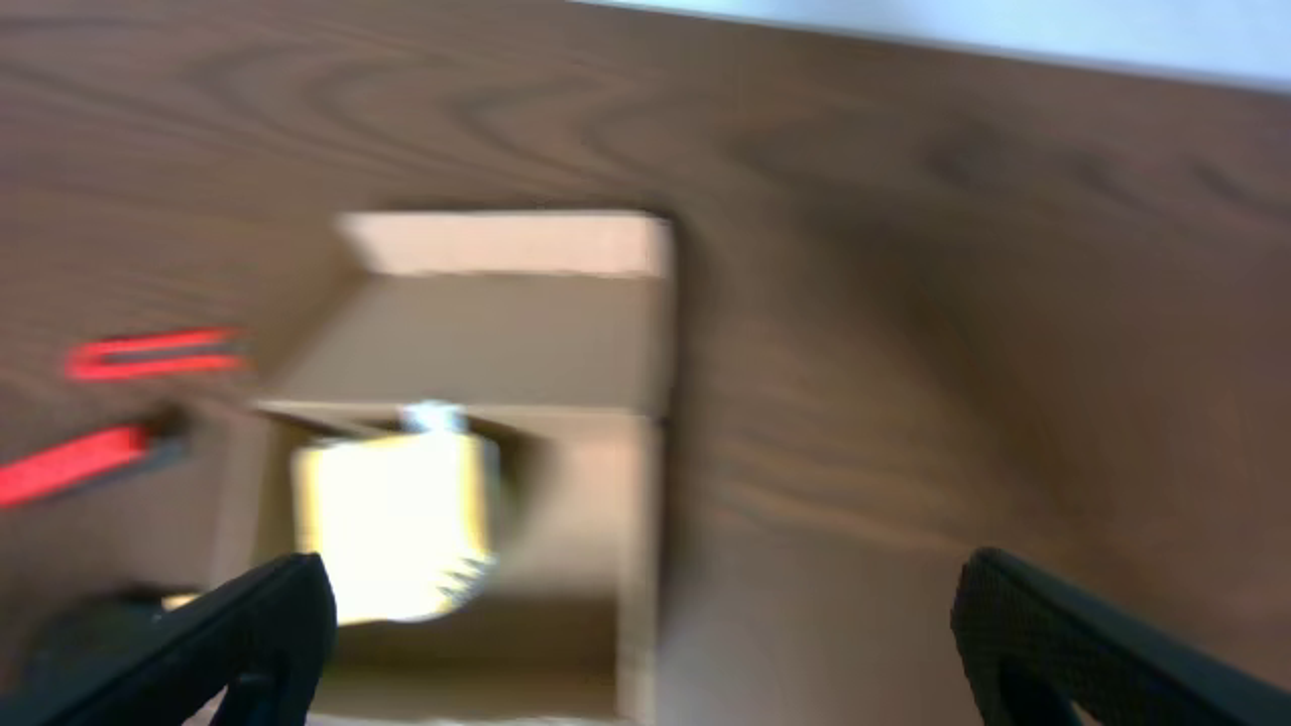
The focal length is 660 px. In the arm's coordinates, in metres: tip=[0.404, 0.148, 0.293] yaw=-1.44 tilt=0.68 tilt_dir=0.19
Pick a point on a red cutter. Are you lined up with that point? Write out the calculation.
Red cutter: at (186, 351)
Going straight down, the gripper lands at: (663, 546)
Offset right in the image ≈ -0.307 m
Offset up in the image ≈ 0.117 m
Image right, in the arm's axes = (cos(yaw), sin(yaw)) = (cos(-1.44), sin(-1.44)) = (0.130, -0.991)
Image up, in the arm's axes = (-sin(yaw), cos(yaw)) = (0.991, 0.130)
Move = offset right · image right + offset up · image up = -0.307 · (0.130, -0.991) + 0.117 · (0.991, 0.130) = (0.076, 0.319) m
Target = tip + move = (0.404, 0.148) + (0.076, 0.319) = (0.480, 0.467) m
Distance to move = √(0.076² + 0.319²) = 0.328 m
Lined up (within 0.02 m)? 0.328 ≥ 0.02, so no
